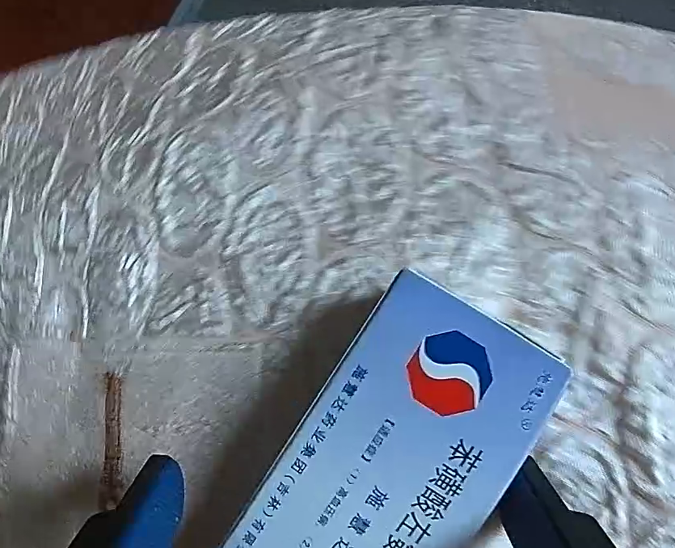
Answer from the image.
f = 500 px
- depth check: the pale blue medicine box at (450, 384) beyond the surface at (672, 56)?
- No
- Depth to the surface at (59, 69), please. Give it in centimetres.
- 21.4 centimetres
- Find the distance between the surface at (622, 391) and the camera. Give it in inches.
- 4.2 inches
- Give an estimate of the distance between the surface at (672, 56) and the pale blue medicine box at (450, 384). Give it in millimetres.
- 144 millimetres
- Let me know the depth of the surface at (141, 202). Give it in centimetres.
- 16.4 centimetres
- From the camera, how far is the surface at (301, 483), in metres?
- 0.093 metres
